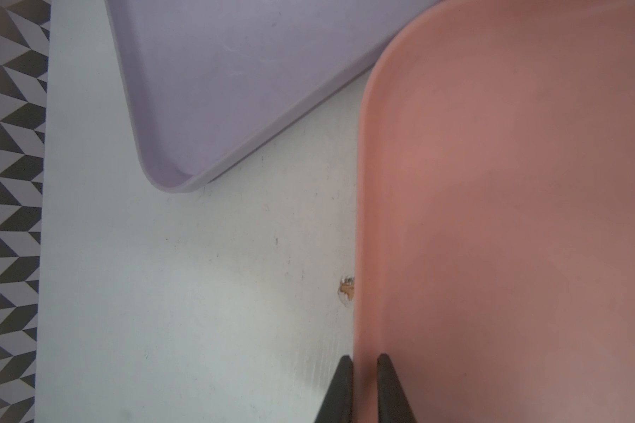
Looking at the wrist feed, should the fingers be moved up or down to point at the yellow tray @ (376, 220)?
I can't see the yellow tray here.
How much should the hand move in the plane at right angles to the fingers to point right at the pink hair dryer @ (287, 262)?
I don't see a pink hair dryer.
